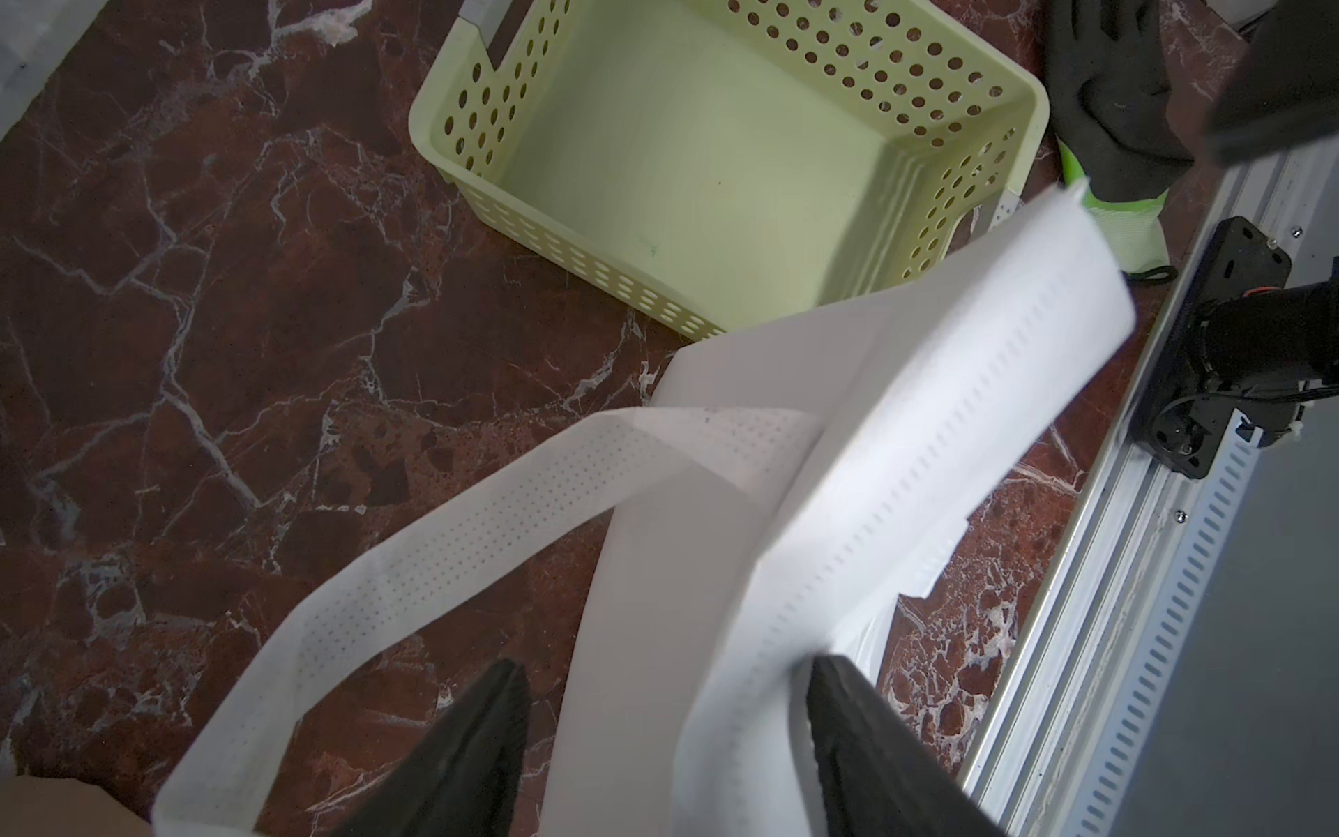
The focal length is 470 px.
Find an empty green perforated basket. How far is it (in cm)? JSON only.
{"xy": [687, 144], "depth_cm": 31.9}
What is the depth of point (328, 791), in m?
0.28
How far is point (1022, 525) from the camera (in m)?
0.35
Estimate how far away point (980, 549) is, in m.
0.35
